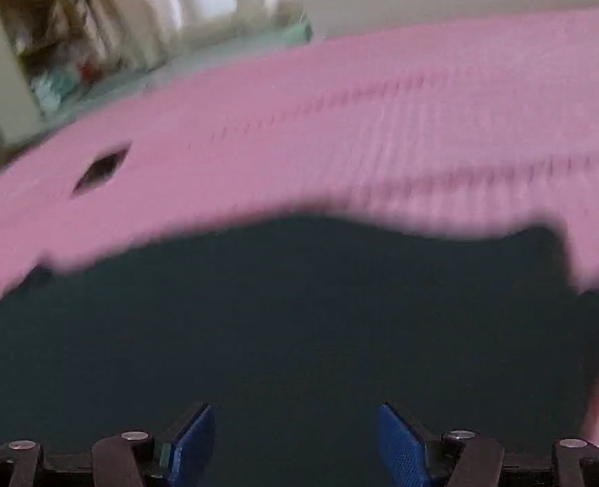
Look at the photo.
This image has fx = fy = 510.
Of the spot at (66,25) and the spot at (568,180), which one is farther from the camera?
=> the spot at (66,25)
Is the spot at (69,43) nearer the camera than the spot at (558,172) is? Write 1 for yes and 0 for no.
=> 0
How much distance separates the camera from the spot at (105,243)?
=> 46.6 centimetres
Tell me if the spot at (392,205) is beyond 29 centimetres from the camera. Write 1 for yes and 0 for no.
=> 1
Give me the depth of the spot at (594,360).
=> 19.9 centimetres
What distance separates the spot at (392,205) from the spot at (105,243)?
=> 27.1 centimetres
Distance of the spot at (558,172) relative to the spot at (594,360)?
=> 21.3 centimetres
